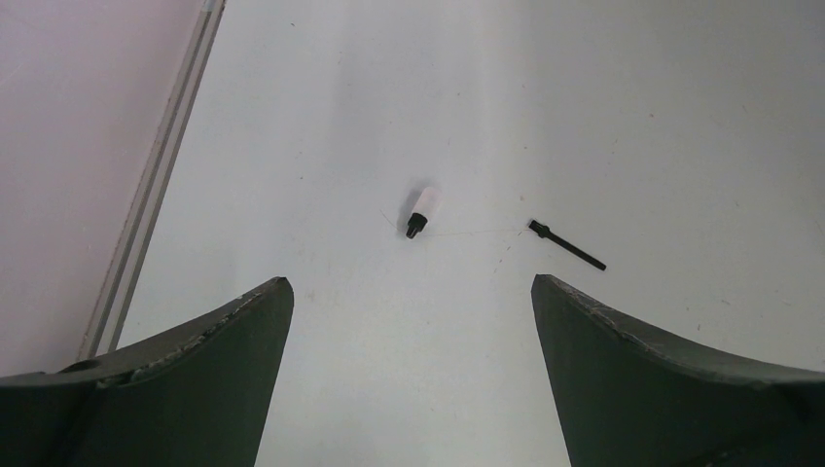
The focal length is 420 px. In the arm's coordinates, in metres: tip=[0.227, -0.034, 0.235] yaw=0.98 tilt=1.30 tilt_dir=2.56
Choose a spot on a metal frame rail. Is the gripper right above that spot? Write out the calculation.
Metal frame rail: at (160, 175)
Where the gripper would land: (424, 367)
Error right in the image ≈ -0.301 m
Error up in the image ≈ 0.216 m
Image right, in the arm's axes = (cos(yaw), sin(yaw)) = (cos(0.98), sin(0.98)) = (0.557, 0.830)
Image up, in the arm's axes = (-sin(yaw), cos(yaw)) = (-0.830, 0.557)
Move = error right × image right + error up × image up = -0.301 × (0.557, 0.830) + 0.216 × (-0.830, 0.557) = (-0.347, -0.130) m
Goal = tip + move = (0.227, -0.034) + (-0.347, -0.130) = (-0.120, -0.164) m
Distance to move = √((-0.347)² + (-0.130)²) = 0.371 m
Lined up (within 0.02 m)? 0.371 ≥ 0.02, so no
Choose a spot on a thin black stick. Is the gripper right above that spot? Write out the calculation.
Thin black stick: at (566, 244)
Where the gripper would land: (424, 367)
Error right in the image ≈ 0.138 m
Error up in the image ≈ 0.110 m
Image right, in the arm's axes = (cos(yaw), sin(yaw)) = (cos(0.98), sin(0.98)) = (0.557, 0.830)
Image up, in the arm's axes = (-sin(yaw), cos(yaw)) = (-0.830, 0.557)
Move = error right × image right + error up × image up = 0.138 × (0.557, 0.830) + 0.110 × (-0.830, 0.557) = (-0.014, 0.176) m
Goal = tip + move = (0.227, -0.034) + (-0.014, 0.176) = (0.213, 0.142) m
Distance to move = √((-0.014)² + 0.176²) = 0.177 m
Lined up (within 0.02 m)? 0.177 ≥ 0.02, so no
